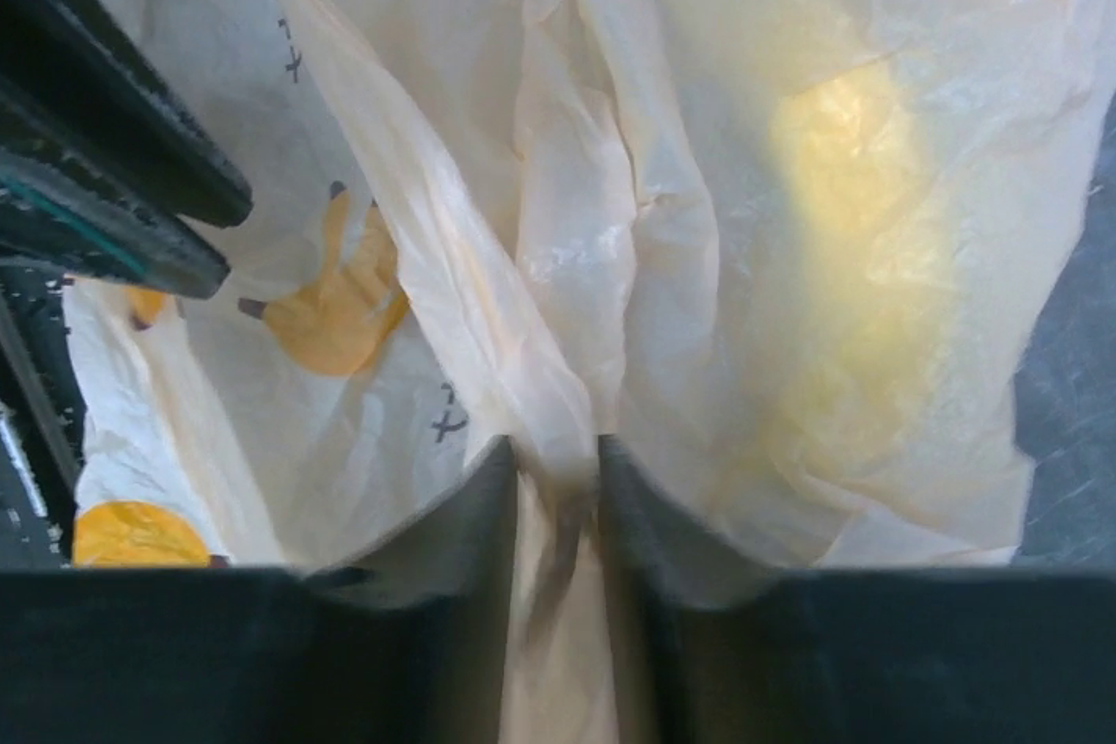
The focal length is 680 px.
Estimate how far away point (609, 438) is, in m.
0.137
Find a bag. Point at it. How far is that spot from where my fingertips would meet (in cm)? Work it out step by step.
Where the fingertips would meet: at (558, 448), depth ≈ 14.9 cm
Bag: at (716, 234), depth ≈ 17.9 cm
Forward = object depth − fingertip depth = 17.9 − 14.9 = 3.0 cm
Right of the fingertips ≈ 4.2 cm
Down from the fingertips ≈ -5.3 cm
Straight-line distance = √(forward² + right² + down²) = √(3.0² + 4.2² + (-5.3)²) = 7.4 cm
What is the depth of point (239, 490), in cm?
16.5
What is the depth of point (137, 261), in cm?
11.0
